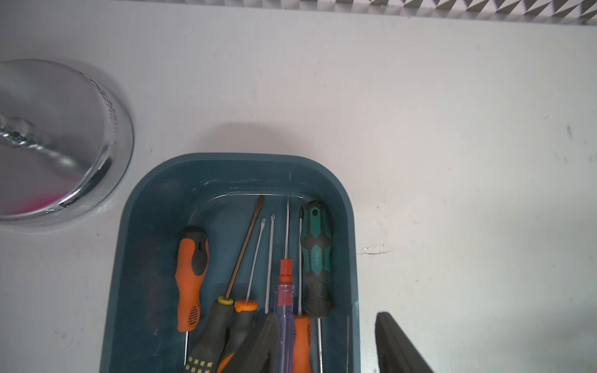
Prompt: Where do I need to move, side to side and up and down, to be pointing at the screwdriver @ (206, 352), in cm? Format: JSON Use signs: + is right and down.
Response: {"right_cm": -9.0, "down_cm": 9.8}

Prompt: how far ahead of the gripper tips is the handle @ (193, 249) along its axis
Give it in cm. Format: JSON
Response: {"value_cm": 8.4}

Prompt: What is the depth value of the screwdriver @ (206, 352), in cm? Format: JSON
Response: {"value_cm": 17.3}

